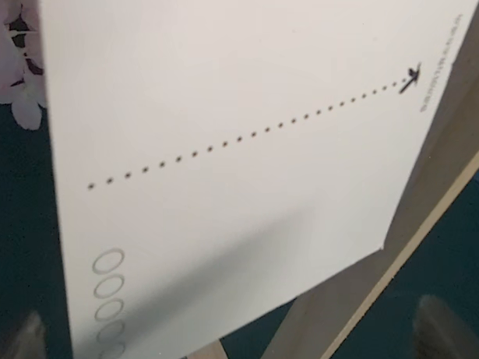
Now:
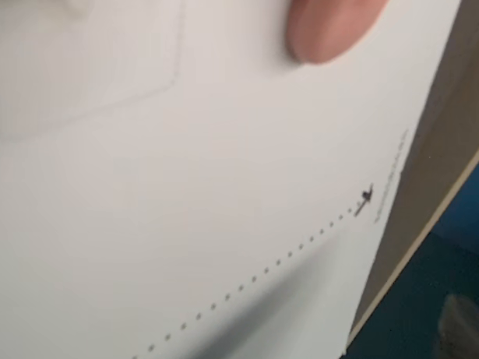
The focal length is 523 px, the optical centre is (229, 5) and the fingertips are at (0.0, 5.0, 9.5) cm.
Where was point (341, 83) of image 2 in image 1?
out of view
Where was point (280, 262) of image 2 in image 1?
[319, 113]
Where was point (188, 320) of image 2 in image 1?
[229, 139]
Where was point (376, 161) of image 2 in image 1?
[426, 39]
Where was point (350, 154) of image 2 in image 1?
[397, 20]
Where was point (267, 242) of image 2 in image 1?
[314, 83]
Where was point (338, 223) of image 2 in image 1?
[381, 94]
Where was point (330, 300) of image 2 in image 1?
[368, 182]
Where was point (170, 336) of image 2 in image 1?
[211, 149]
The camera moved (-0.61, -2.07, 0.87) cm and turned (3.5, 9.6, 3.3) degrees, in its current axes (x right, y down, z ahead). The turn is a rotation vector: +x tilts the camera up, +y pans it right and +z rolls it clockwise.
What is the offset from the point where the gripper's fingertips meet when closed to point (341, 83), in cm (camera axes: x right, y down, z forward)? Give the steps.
Match in image 1: out of view, so can't triangulate
Depth ≈ 9.1 cm
Right of the camera = (x − centre x) × depth / focal length = (341 − 229) × 9.1 / 523 = 1.9 cm
Down from the camera = (y − centre y) × depth / focal length = (83 − 5) × 9.1 / 523 = 1.4 cm
Offset = (right, down, depth) − fingertips = (1.9, 1.4, 9.1) − (0.0, 5.0, 9.5) = (1.9, -3.6, -0.4) cm
If I closed now, would that point be between the fingertips? no
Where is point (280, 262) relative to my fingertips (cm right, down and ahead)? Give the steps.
Match in image 1: (319, 113)
Lens distortion: small
Corrected for the turn = (319, 113) rotated by (-3.5, -9.6, -3.3) degrees = (238, 142)
Shift in y = 142 − 262 = -120 px
Pixels from centre = 142 − 5 = 137 px
Depth = (focal length × move down − pixels from centre × move ahead) / shift = (523 × (-2.07) − 137 × 0.87) / (-120) = (-1082.61 − 119.19) / (-120) = -1201.8 / (-120) = 10.0 cm
Right of the camera ≈ 1.0 cm
Down from the camera ≈ 4.6 cm
Offset = (right, down, depth) − fingertips = (1.0, 4.6, 10.0) − (0.0, 5.0, 9.5) = (1.0, -0.4, 0.5) cm
If I closed now, would that point be between the fingertips? maybe
